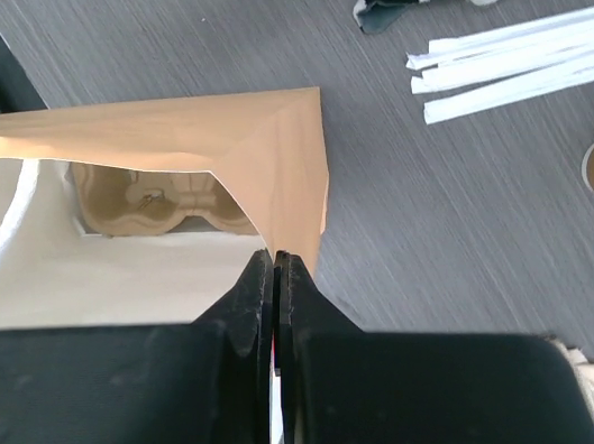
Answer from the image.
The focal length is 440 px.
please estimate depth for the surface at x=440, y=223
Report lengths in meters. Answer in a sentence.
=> Looking through the camera, the surface at x=440, y=223 is about 0.423 m away.
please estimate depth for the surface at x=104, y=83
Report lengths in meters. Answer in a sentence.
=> The camera is separated from the surface at x=104, y=83 by 0.408 m.
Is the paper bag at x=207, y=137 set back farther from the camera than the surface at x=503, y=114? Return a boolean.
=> false
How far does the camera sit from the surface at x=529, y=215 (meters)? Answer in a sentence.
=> Seen from the camera, the surface at x=529, y=215 lies at a depth of 0.419 m.
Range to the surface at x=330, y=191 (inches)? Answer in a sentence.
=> Measured from the camera, the surface at x=330, y=191 is 16.5 in away.
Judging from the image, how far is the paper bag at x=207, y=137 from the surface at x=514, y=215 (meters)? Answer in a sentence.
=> The segment joining the paper bag at x=207, y=137 and the surface at x=514, y=215 has a length of 0.361 m.
